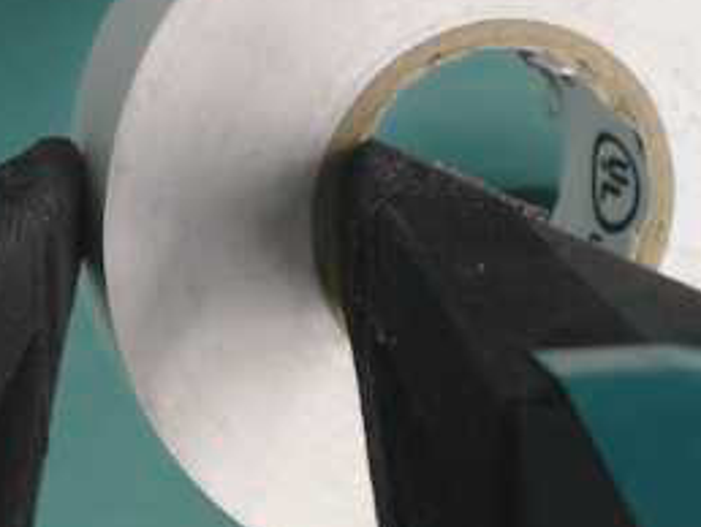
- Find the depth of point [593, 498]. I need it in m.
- Close to 0.083 m.
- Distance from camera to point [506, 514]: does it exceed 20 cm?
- nope
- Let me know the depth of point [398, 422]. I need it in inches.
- The depth is 5.0 in.
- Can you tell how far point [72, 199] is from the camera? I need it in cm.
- The depth is 15.0 cm.
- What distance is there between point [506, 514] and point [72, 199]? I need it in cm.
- approx 6.6 cm
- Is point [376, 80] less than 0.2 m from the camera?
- yep
